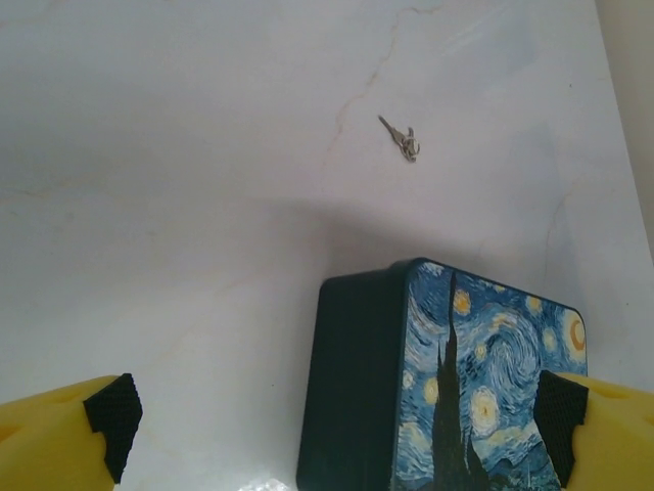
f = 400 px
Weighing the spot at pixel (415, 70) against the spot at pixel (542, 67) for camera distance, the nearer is the spot at pixel (415, 70).
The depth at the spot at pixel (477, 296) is 0.21 metres.
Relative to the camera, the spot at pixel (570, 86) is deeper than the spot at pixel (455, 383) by 0.33 metres.
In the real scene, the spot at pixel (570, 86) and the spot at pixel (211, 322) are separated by 0.55 metres, point to point.
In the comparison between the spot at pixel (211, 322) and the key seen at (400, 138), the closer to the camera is the spot at pixel (211, 322).
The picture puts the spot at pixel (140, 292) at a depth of 0.19 metres.
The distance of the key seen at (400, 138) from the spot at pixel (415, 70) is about 0.07 metres.
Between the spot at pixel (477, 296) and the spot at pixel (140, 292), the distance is 0.17 metres.
